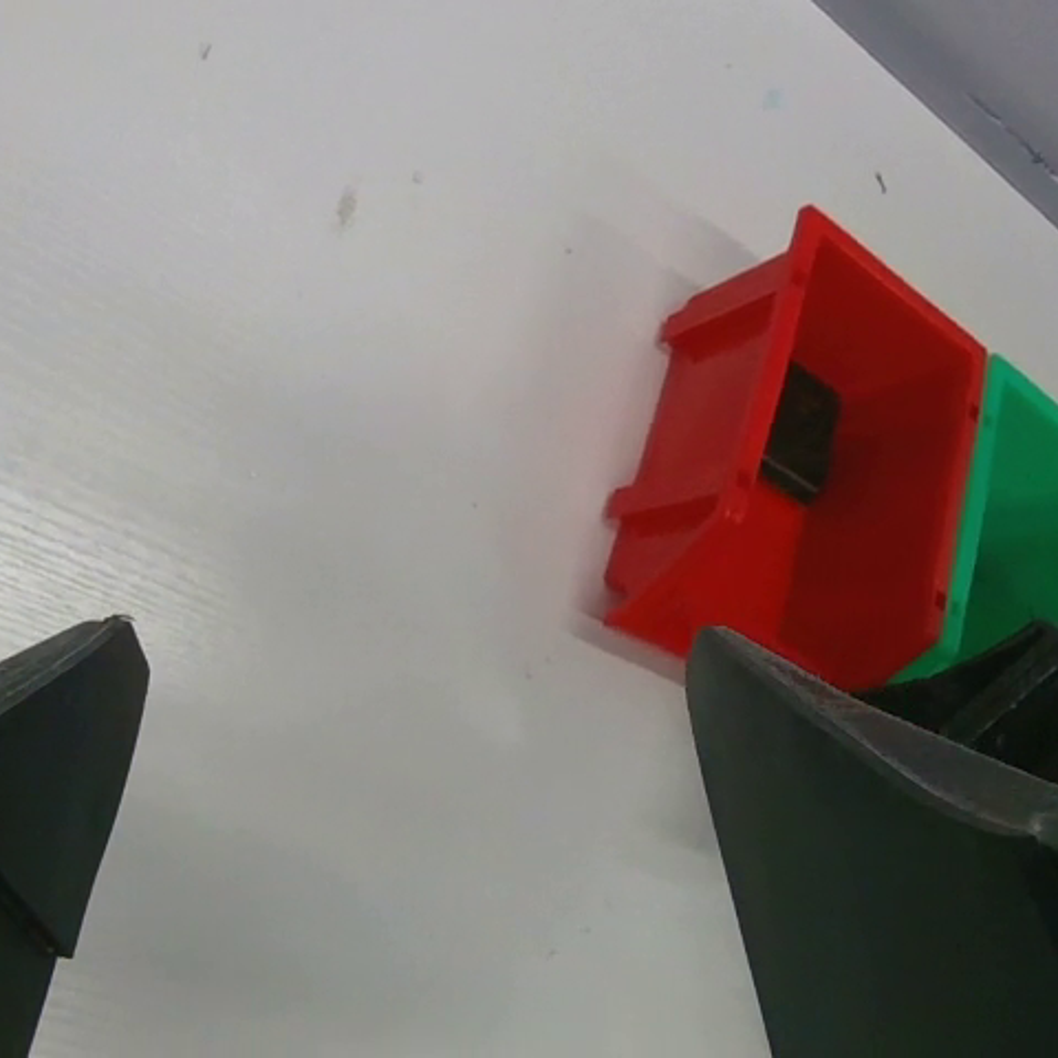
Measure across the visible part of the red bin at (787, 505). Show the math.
True size ~ 13.3 cm
Opposite edges: (656, 413), (967, 475)
Apparent size = sqrt((967 - 656)**2 + (475 - 413)**2) = 317 px
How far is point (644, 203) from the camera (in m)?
0.440
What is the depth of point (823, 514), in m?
0.453
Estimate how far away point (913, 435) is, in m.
0.428
